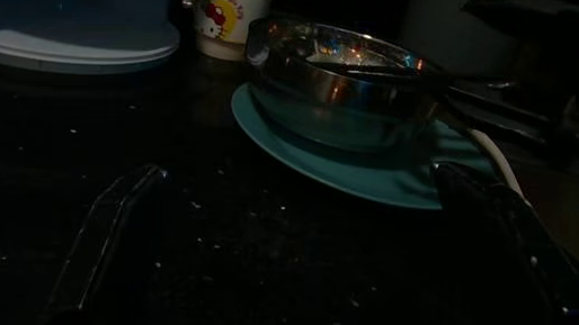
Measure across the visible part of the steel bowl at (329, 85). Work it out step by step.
Actual size ≈ 13.7 cm
Opposite edges: (253, 66), (434, 112)
Apparent size = sqrt((434 - 253)^2 + (112 - 66)^2) = 187 px
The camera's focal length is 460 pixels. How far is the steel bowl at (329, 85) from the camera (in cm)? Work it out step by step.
Distance = focal length * actual size / apparent size = 460 * 13.7 / 187 = 33.7 cm
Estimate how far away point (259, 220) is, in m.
0.268
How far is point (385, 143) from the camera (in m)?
0.340
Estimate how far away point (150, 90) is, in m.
0.406
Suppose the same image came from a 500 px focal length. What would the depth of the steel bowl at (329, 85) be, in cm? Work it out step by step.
Distance = focal length * actual size / apparent size = 500 * 13.7 / 187 = 36.6 cm
